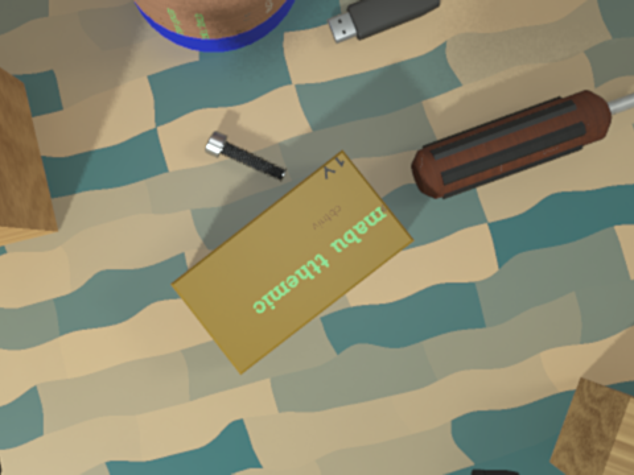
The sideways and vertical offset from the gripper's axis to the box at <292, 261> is 1.5 cm to the right and 0.7 cm up.
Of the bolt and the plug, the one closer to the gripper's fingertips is the bolt.
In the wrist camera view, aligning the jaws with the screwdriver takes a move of 8.0 cm to the right and 3.3 cm up.
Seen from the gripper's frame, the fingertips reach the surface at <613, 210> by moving 11.4 cm to the right, 0.9 cm up and 9.4 cm forward.
